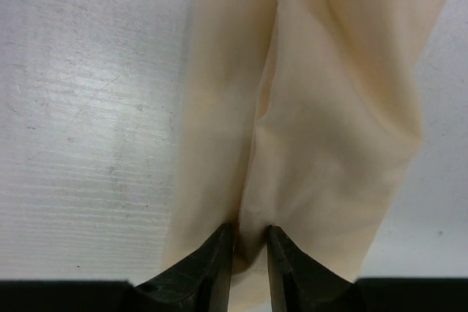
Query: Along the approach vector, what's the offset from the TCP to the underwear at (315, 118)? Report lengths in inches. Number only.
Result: 1.2
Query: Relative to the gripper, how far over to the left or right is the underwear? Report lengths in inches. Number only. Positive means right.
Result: +1.2
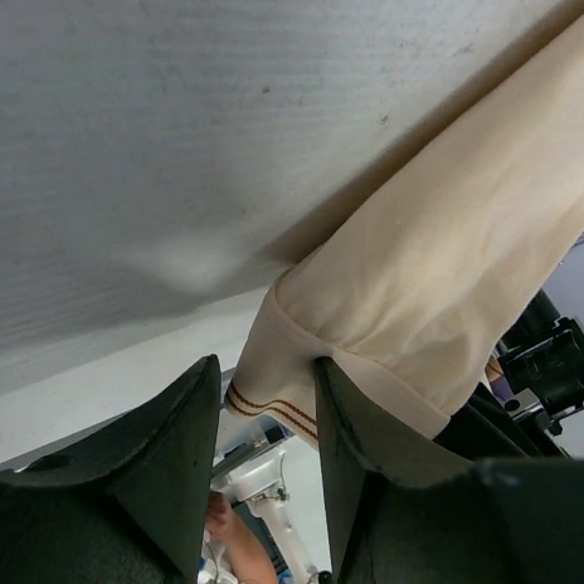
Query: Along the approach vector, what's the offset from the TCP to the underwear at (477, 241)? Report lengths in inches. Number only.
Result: 0.8
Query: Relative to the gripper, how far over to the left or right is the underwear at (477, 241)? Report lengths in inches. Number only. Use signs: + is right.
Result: +2.3
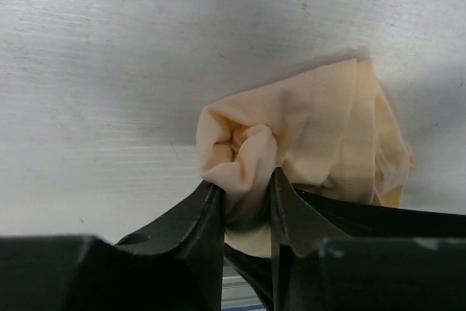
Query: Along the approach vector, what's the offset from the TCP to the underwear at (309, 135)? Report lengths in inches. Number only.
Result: 0.5
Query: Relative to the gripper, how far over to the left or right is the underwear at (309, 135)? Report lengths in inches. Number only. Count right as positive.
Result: +1.0
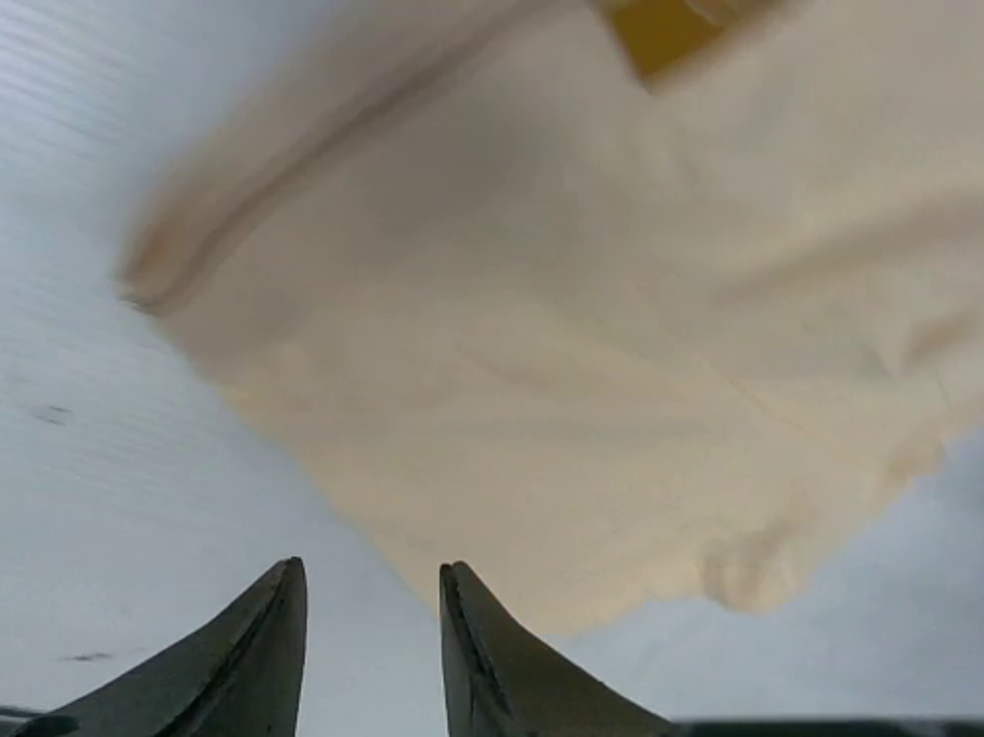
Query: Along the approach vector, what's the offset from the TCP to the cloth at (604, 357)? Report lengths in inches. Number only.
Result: 3.2
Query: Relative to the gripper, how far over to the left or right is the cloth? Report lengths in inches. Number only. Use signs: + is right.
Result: +2.3
